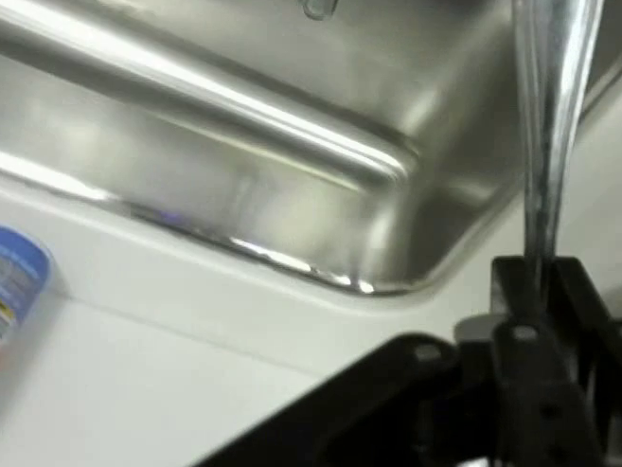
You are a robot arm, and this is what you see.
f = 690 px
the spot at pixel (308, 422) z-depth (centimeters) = 10.3
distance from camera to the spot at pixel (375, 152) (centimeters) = 52.8
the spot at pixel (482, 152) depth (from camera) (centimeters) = 48.7
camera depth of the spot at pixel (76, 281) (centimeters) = 52.1
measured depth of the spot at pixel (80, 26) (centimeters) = 49.2
